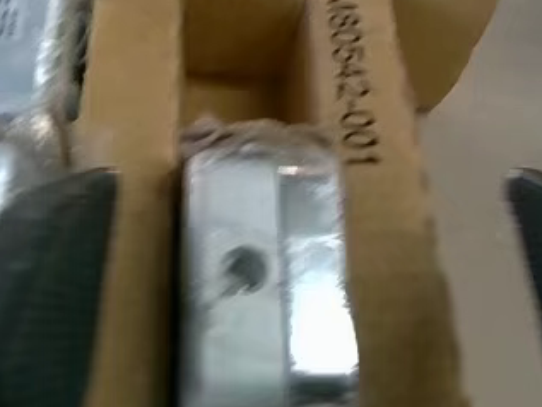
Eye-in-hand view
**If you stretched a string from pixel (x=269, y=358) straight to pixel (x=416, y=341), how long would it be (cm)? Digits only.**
2.7

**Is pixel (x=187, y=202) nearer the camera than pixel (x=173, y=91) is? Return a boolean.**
True

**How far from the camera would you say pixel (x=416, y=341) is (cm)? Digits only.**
10.5

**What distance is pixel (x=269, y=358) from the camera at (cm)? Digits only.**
8.9

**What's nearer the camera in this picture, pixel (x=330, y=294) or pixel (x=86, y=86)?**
pixel (x=330, y=294)

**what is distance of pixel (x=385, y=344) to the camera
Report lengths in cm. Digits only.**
10.4

